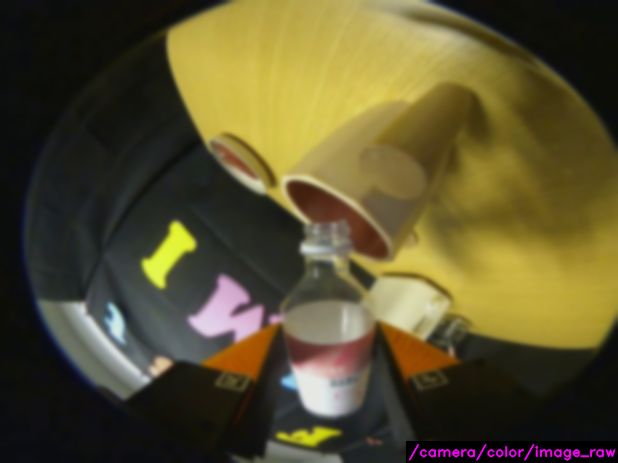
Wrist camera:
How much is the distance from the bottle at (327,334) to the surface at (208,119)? 0.523 m.
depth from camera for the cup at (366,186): 0.092 m.
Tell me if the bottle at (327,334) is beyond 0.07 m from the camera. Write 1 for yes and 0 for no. 1
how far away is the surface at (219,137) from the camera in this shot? 0.406 m.
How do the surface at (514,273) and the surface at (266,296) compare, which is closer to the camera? The surface at (514,273).
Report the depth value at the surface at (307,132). 0.262 m.
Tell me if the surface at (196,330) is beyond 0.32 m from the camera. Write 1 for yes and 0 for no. 1
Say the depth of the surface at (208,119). 0.384 m.
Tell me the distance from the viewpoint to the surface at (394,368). 0.076 m.
